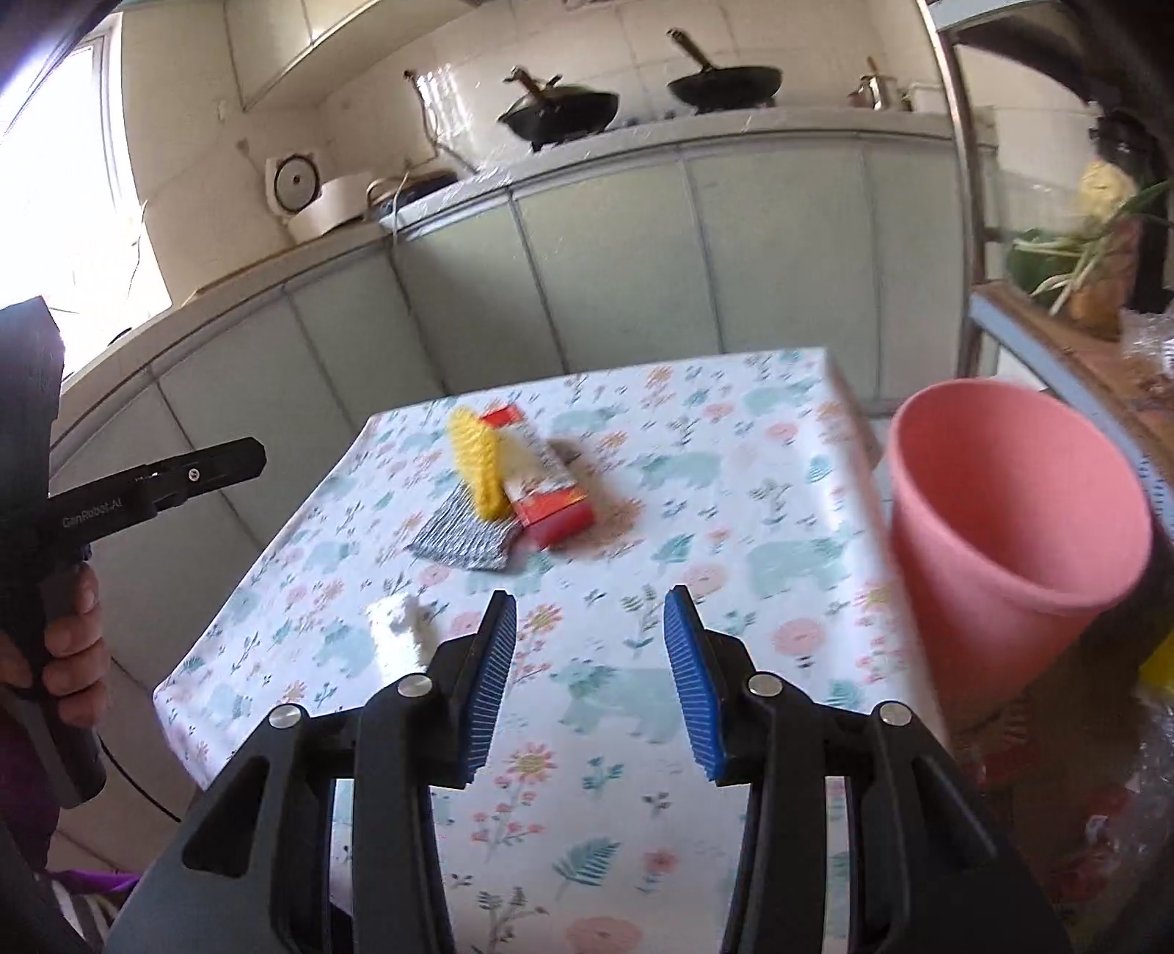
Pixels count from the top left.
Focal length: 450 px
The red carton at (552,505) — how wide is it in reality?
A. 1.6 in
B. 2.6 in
A. 1.6 in
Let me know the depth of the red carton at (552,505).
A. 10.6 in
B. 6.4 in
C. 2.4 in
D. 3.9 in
A. 10.6 in
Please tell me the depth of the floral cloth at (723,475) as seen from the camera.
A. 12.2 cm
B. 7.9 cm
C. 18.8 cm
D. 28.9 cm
D. 28.9 cm
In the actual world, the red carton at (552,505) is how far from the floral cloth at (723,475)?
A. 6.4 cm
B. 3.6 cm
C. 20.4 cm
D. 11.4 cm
D. 11.4 cm
